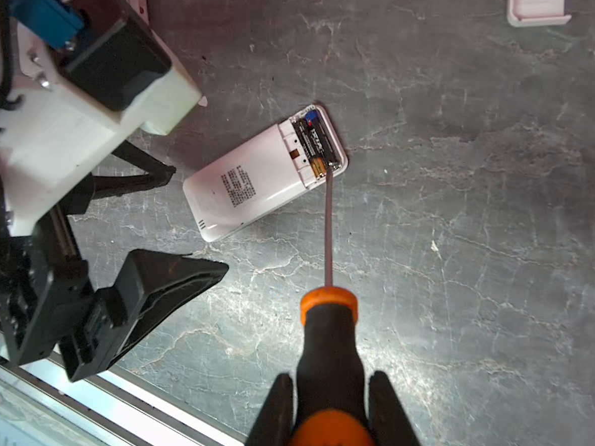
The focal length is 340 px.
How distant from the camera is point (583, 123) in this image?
0.683 ft

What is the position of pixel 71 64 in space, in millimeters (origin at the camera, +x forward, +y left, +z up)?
(136, 87, 58)

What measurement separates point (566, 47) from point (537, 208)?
0.340 feet

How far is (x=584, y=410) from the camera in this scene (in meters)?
0.216

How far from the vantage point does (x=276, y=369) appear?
0.924 feet

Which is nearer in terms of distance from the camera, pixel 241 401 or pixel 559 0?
pixel 559 0

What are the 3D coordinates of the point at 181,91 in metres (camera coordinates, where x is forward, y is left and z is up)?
(0.151, 0.050, 0.054)

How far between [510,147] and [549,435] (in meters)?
0.184

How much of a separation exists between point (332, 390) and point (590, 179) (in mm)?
234

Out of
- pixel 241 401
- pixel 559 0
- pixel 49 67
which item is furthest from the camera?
pixel 241 401

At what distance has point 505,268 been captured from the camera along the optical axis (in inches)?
8.93

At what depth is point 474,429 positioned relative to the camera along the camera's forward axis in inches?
9.35

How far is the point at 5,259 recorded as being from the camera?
15.8 cm

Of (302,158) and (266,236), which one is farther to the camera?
(266,236)

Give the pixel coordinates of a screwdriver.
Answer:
(328, 326)

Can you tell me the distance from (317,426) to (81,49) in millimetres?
148

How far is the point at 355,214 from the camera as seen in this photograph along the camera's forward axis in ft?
0.845

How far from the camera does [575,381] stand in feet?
0.711
